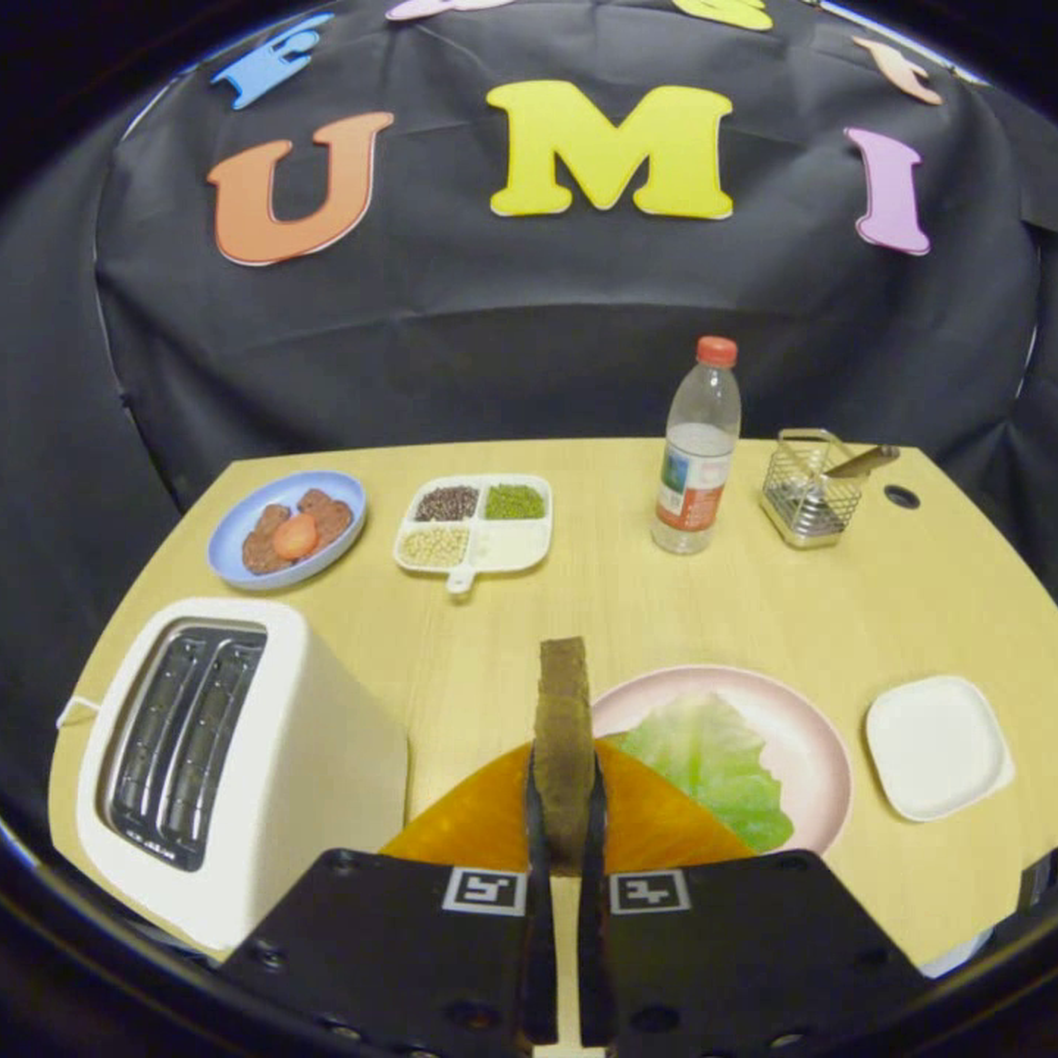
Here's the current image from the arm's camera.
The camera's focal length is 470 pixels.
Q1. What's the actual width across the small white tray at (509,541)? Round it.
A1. About 17 centimetres.

